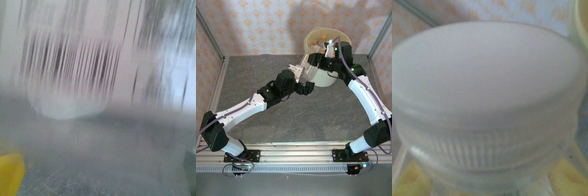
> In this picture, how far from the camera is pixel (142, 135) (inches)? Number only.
16.5
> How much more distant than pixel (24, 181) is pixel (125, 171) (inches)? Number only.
1.9
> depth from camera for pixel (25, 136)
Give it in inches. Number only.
14.0
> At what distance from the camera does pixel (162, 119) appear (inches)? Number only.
18.4
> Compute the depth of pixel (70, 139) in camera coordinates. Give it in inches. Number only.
14.8
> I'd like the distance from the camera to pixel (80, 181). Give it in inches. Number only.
12.8
